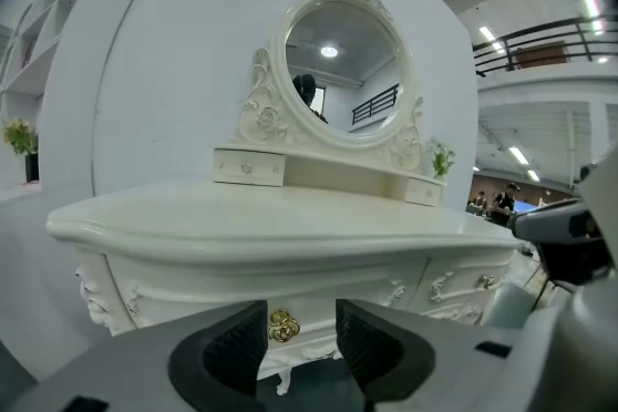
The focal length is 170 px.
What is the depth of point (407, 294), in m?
0.20
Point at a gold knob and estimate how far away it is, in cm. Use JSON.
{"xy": [281, 319], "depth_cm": 14.5}
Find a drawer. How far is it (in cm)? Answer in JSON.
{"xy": [245, 167], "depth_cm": 37.0}
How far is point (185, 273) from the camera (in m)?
0.10
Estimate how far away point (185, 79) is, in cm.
39.0
